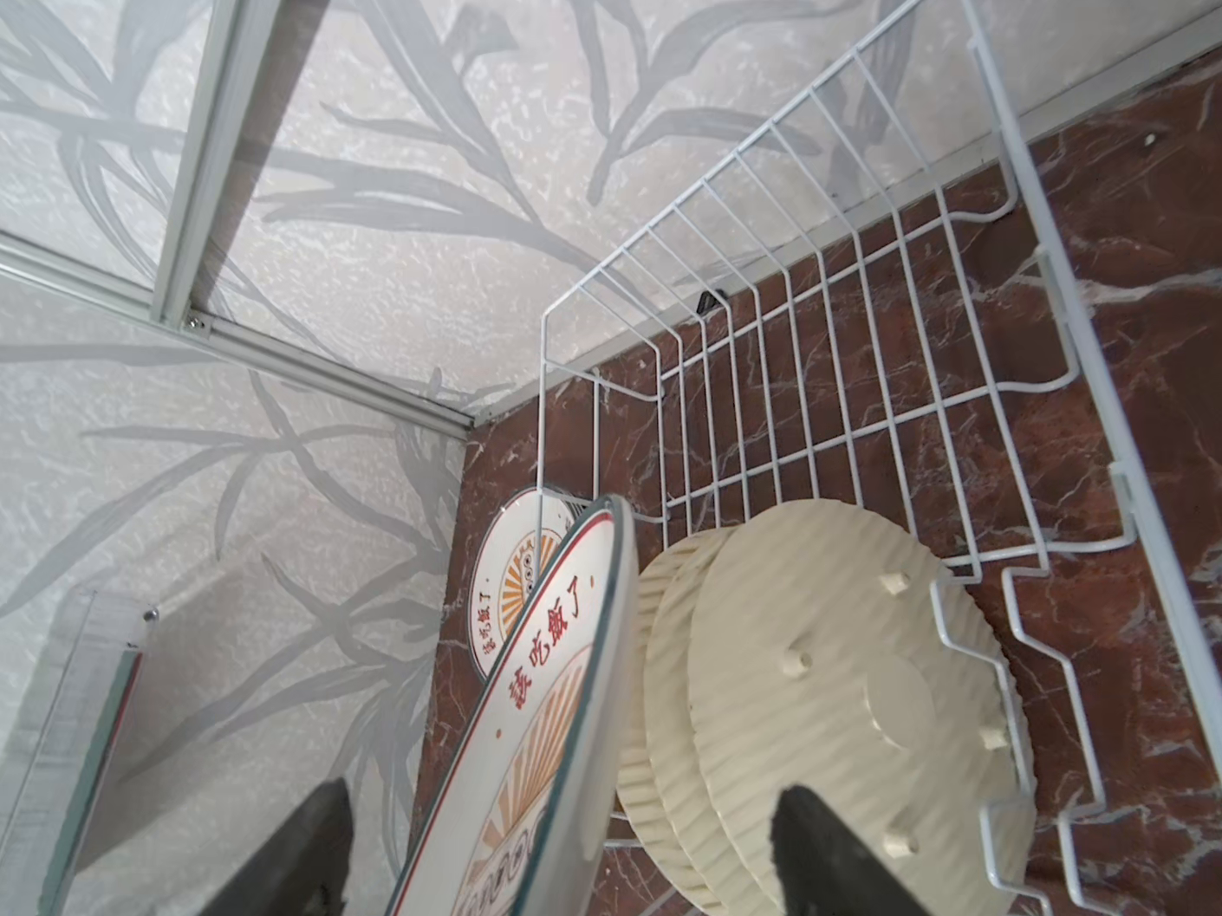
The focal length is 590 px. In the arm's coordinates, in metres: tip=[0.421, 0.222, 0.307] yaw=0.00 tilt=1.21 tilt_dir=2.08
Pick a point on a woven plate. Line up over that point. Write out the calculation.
Woven plate: at (838, 704)
Spot straight below the gripper: (1087, 813)
Offset right in the image ≈ -0.039 m
Offset up in the image ≈ 0.035 m
Image right, in the arm's axes = (cos(yaw), sin(yaw)) = (cos(0.00), sin(0.00)) = (1.000, 0.000)
Image up, in the arm's axes = (-sin(yaw), cos(yaw)) = (0.000, 1.000)
Move = offset right × image right + offset up × image up = -0.039 × (1.000, 0.000) + 0.035 × (0.000, 1.000) = (-0.039, 0.035) m
Target = tip + move = (0.421, 0.222) + (-0.039, 0.035) = (0.382, 0.257) m
Length of the move = √((-0.039)² + 0.035²) = 0.052 m
Already lined up (within 0.02 m)? 0.052 ≥ 0.02, so no
